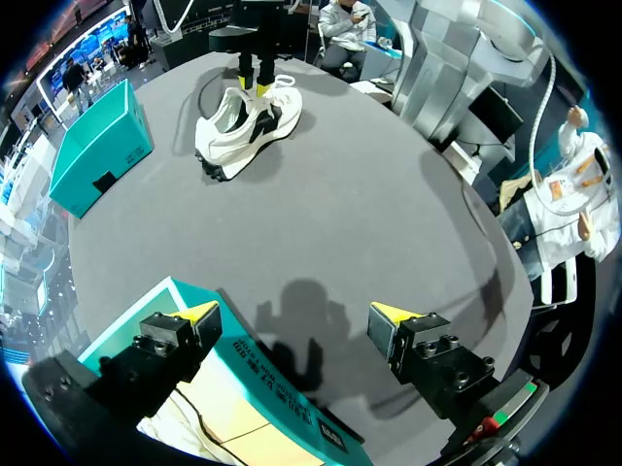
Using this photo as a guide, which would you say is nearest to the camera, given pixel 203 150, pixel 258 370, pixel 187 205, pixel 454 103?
pixel 258 370

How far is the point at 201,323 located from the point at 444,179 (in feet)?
1.765

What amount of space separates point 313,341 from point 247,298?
0.383ft

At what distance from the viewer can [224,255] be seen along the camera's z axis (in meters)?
0.309

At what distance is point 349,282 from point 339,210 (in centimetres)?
12.6

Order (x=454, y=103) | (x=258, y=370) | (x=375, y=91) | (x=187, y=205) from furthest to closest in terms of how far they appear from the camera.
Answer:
(x=375, y=91), (x=454, y=103), (x=187, y=205), (x=258, y=370)

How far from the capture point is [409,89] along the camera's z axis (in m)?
0.619

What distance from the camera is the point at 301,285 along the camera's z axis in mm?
301

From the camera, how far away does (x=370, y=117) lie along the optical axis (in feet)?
1.519

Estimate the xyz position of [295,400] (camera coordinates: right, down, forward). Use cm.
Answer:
(-1.1, 21.3, 19.5)

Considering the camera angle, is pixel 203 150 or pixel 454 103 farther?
pixel 454 103

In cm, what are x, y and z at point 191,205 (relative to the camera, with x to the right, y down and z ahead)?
(-20.7, -5.0, 33.7)

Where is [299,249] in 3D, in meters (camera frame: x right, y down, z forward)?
(-0.007, 0.028, 0.322)

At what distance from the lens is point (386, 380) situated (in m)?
0.249

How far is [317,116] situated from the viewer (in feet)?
1.467

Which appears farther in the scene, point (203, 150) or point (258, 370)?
point (203, 150)

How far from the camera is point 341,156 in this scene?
15.73 inches

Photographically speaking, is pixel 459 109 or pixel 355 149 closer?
pixel 355 149

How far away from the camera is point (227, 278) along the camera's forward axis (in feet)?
0.974

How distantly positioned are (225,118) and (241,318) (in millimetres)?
354

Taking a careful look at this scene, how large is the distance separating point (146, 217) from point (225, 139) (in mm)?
225

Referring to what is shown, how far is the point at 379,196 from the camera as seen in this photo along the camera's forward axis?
14.58 inches

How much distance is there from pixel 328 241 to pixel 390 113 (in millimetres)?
442
